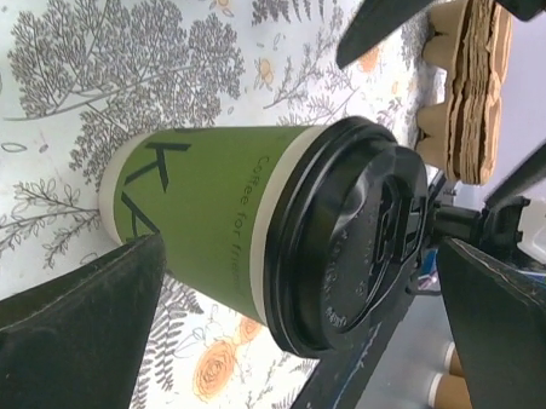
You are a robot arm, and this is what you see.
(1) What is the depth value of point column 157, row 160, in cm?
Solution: 19.5 cm.
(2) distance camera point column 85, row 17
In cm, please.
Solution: 19.5 cm.
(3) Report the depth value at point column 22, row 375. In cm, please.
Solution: 7.9 cm.
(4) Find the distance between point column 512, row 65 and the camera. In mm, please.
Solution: 736 mm.
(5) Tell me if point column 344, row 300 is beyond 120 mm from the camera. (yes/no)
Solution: Yes.
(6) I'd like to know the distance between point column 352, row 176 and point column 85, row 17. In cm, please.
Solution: 13.0 cm.
